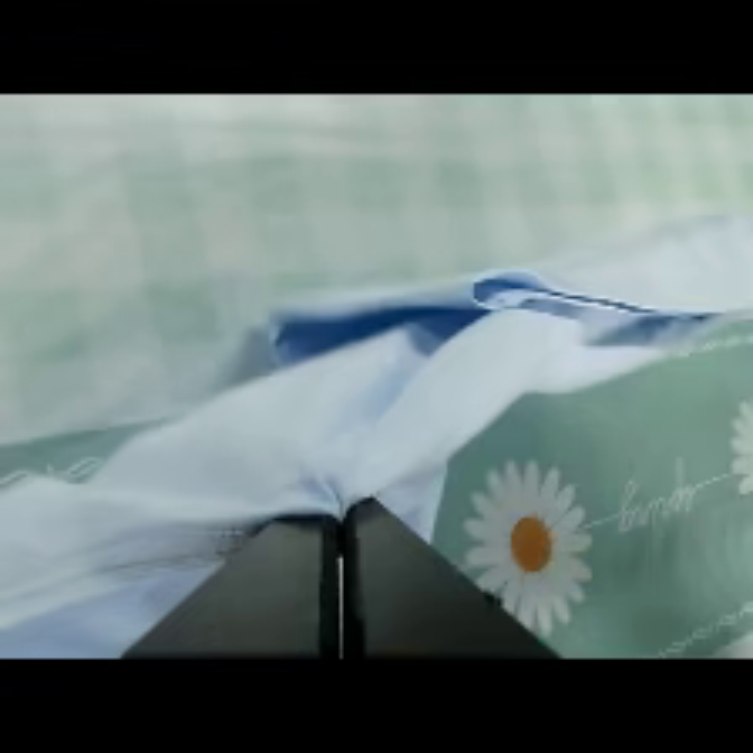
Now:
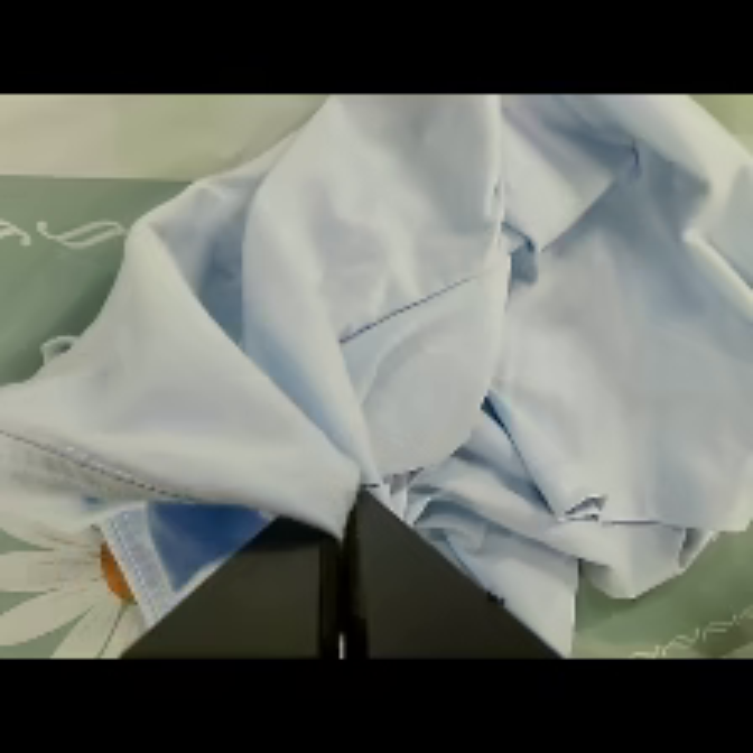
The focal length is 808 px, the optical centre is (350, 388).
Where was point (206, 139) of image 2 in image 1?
[90, 403]
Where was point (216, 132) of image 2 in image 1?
[97, 397]
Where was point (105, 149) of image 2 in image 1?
[17, 426]
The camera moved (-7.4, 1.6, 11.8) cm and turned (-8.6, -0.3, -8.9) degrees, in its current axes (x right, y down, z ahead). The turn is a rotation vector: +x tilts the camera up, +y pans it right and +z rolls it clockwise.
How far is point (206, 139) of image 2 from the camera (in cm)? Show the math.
In image 1: (90, 403)
Lens distortion: small
Without the rotation = (90, 403) rotated by (8.6, 0.3, 8.9) degrees = (102, 241)
Shift in x = 102 - 206 = -104 px
Pixels from centre = 102 - 350 = -248 px
Depth = (focal length * move right - pixels from centre * move ahead) / shift = (808 * (-7.4) - (-248) * 11.8) / (-104) = (-5979.2 - (-2926.4)) / (-104) = -3052.8 / (-104) = 29.4 cm
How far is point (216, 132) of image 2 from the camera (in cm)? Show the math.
In image 1: (97, 397)
Lens distortion: small
Without the rotation = (97, 397) rotated by (8.6, 0.3, 8.9) degrees = (109, 236)
Shift in x = 109 - 216 = -107 px
Pixels from centre = 109 - 350 = -241 px
Depth = (focal length * move right - pixels from centre * move ahead) / shift = (808 * (-7.4) - (-241) * 11.8) / (-107) = (-5979.2 - (-2843.8)) / (-107) = -3135.4 / (-107) = 29.3 cm
